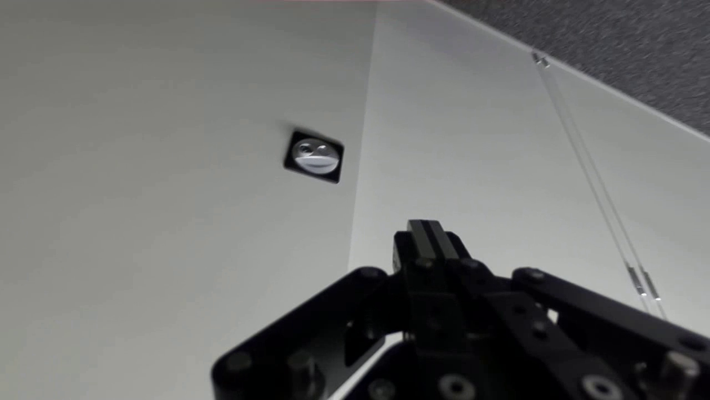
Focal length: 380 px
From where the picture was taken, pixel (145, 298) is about 41.9 centimeters away.
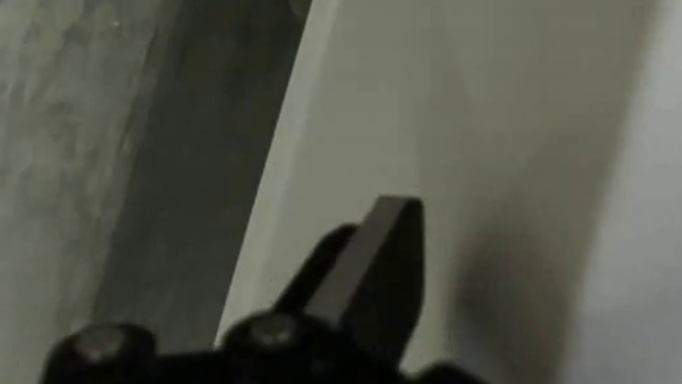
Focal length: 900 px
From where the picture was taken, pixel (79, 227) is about 120.5 centimeters away.
